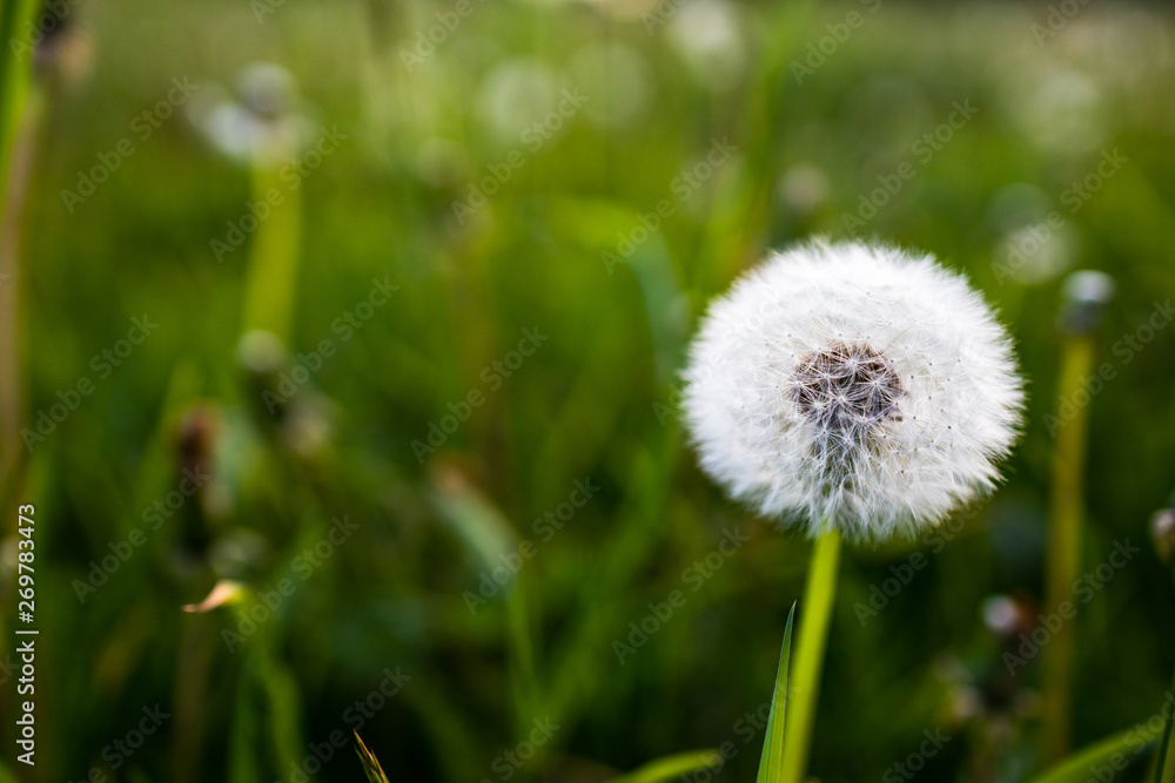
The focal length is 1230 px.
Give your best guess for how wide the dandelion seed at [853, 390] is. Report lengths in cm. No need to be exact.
Approximately 5 cm.
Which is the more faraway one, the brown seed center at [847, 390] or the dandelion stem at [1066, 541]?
The dandelion stem.
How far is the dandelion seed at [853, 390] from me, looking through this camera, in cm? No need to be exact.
Approximately 17 cm.
